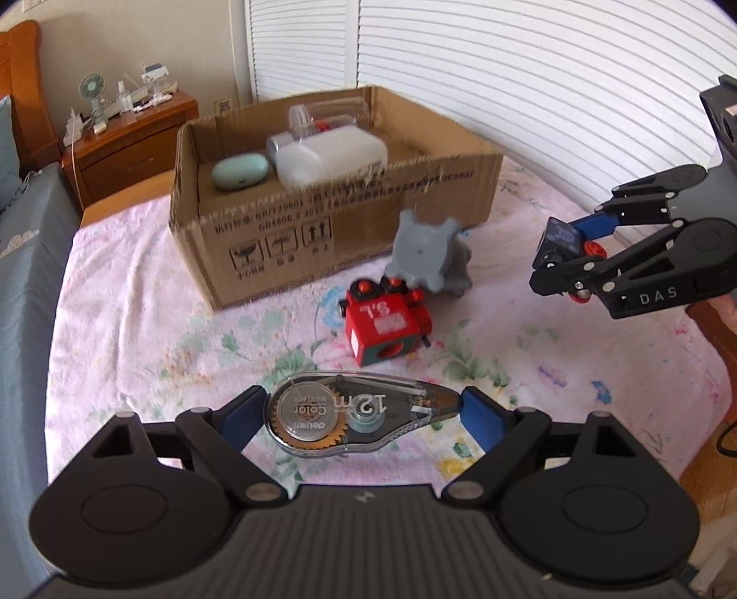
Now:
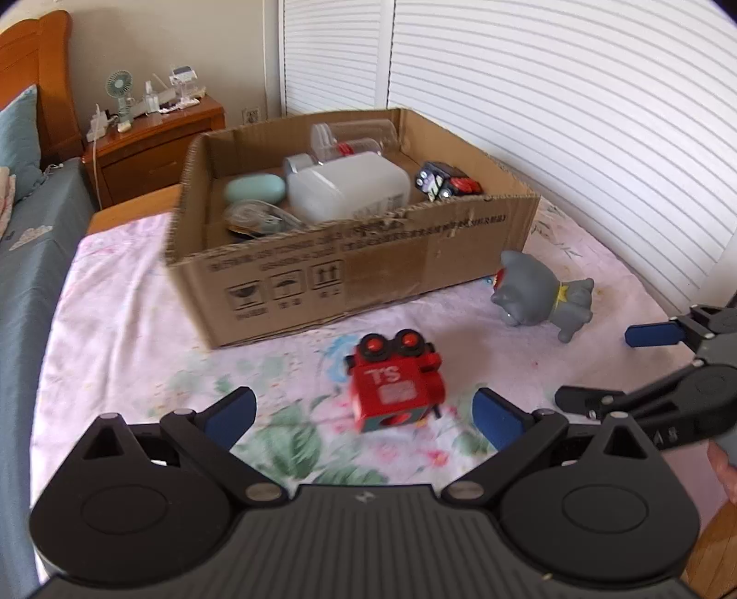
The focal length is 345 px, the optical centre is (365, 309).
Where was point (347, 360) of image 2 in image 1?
[340, 304]
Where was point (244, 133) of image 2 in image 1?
[225, 119]
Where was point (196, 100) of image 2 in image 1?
[169, 96]
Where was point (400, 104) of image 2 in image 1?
[369, 83]
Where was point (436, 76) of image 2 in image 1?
[403, 54]
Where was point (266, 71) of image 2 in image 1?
[235, 62]
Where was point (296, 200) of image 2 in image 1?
[283, 172]
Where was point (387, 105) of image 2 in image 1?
[357, 84]
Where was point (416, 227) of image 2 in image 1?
[392, 185]
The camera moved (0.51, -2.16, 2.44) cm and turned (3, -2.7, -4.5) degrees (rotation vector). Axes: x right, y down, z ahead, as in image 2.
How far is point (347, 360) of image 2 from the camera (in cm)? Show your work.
Match in image 1: (340, 304)
Lens distortion: small
With the camera's turn undone = (340, 304) rotated by (-3, 2.7, 4.5) degrees = (356, 321)
Shift in y = 321 − 360 = -39 px
Pixels from centre = 321 − 309 = 12 px
Depth = (focal length × move down − pixels from centre × move ahead) / shift = (345 × (-2.16) − 12 × 2.44) / (-39) = (-745.2 − 29.28) / (-39) = -774.48 / (-39) = 19.9 cm
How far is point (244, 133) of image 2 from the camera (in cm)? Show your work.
Match in image 1: (225, 119)
Lens distortion: too large to triangulate
Depth by eye ≈ 33.1 cm
